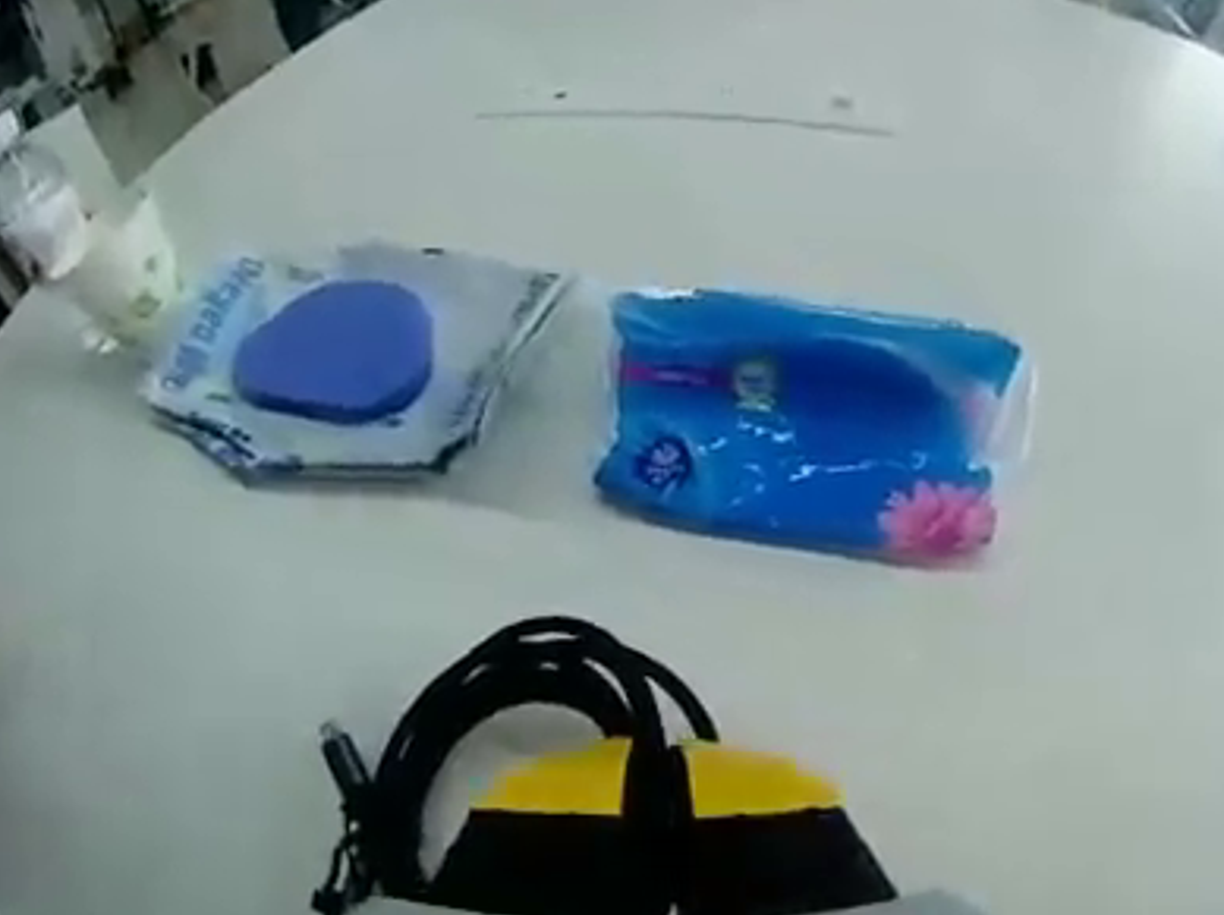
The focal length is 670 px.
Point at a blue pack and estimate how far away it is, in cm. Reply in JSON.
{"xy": [813, 419], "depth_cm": 21.1}
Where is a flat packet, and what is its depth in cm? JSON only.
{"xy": [347, 353], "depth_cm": 25.8}
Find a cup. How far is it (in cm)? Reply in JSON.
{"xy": [130, 271], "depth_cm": 25.3}
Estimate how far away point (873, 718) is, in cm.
17.0
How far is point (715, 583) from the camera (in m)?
0.200
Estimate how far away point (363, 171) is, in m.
0.394
